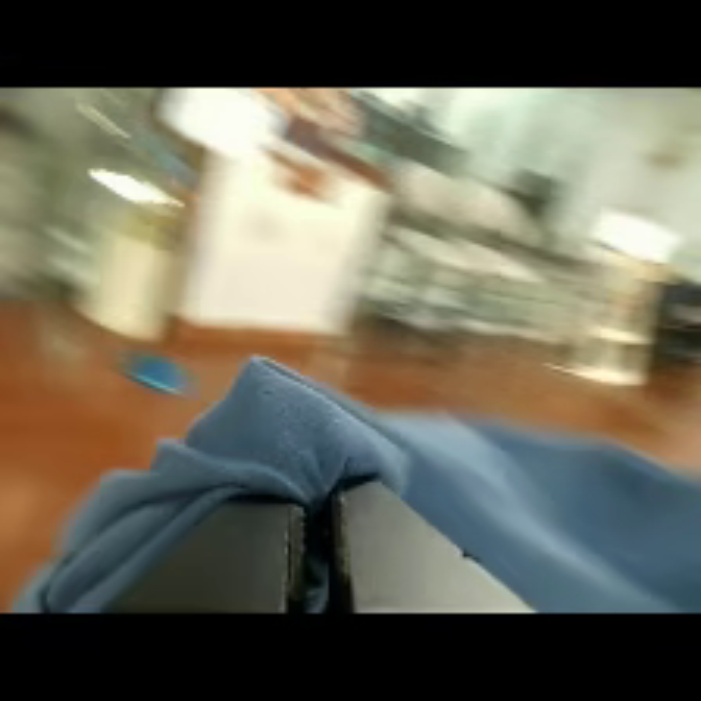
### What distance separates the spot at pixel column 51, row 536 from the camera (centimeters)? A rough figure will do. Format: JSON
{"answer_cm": 95}

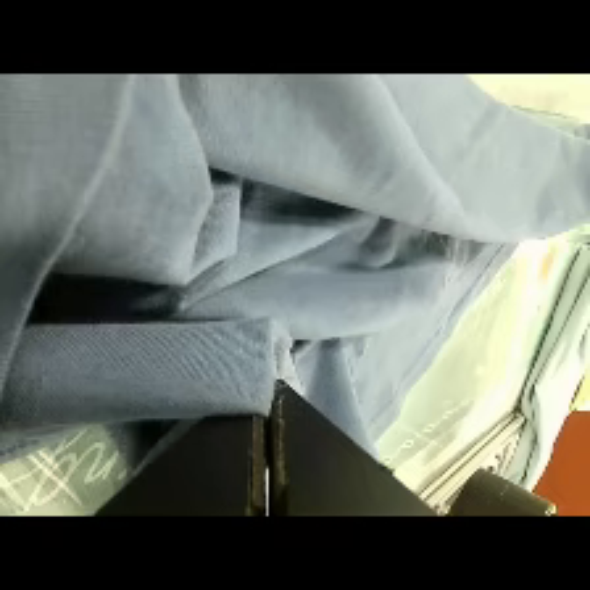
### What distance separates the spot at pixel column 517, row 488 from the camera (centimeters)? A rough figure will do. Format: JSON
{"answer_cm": 59}

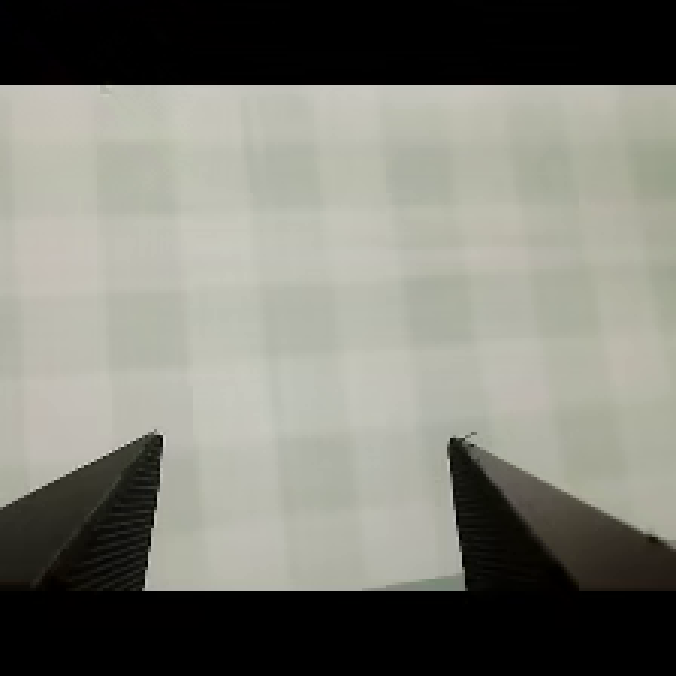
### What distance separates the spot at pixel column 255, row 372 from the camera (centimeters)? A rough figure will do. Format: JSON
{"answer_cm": 37}

